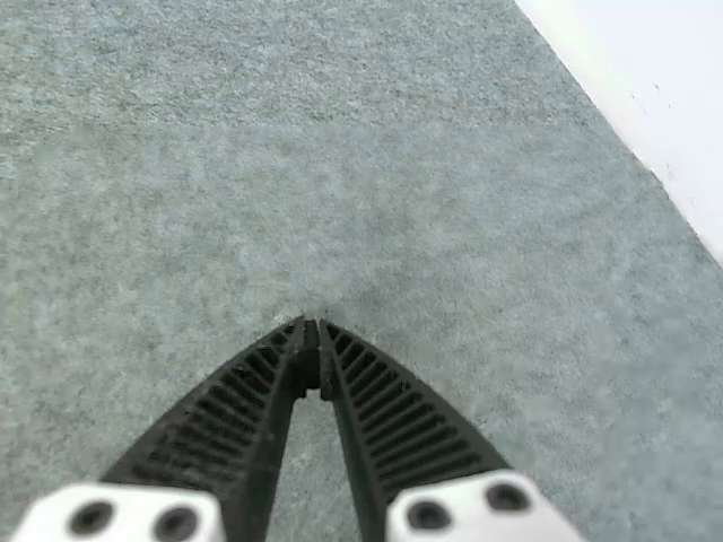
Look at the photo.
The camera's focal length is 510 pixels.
the surface at (600,462) depth value (centimetres):
23.1
the surface at (95,522) to the surface at (590,113) dist (centimetres):
35.3
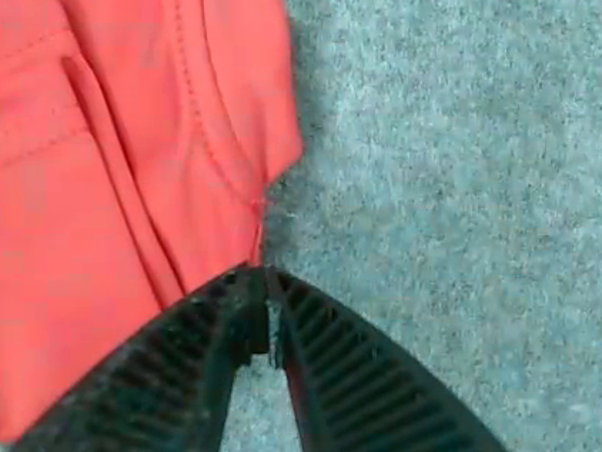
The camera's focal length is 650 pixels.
the surface at (104,56) depth value (centimetres):
16.1
the surface at (101,414) to the surface at (189,378) dist (centimetres):
1.4
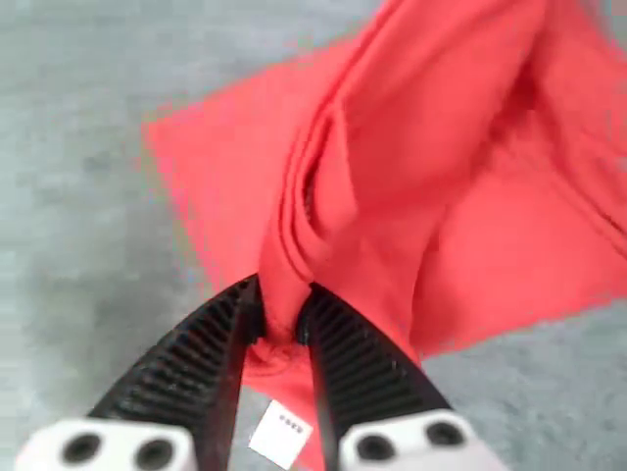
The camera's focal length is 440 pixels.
the surface at (72,23) depth value (centimetres):
16.8
the surface at (345,319) to the surface at (30,294) dist (centimetres):
16.6
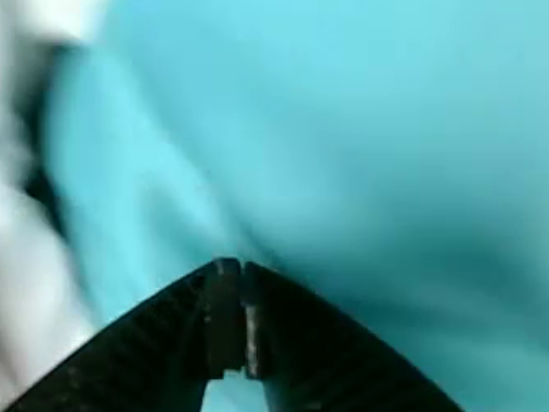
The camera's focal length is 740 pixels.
the surface at (178,337) depth value (centimetres):
11.2
the surface at (72,396) to the surface at (61,386) dist (centimetres):
0.3
